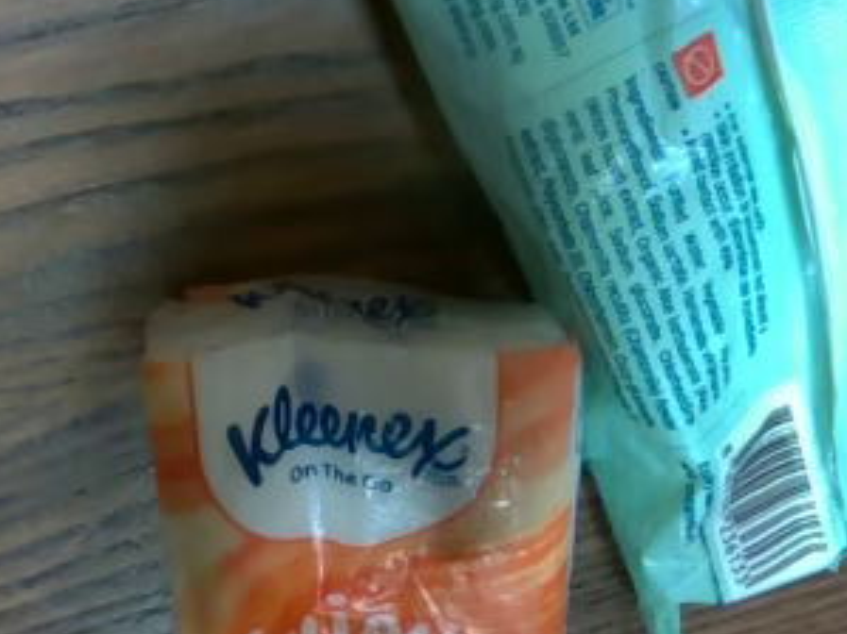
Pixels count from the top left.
Say which is more distant from the camera: the packet located at (808, 75) or the white barcode label. The white barcode label
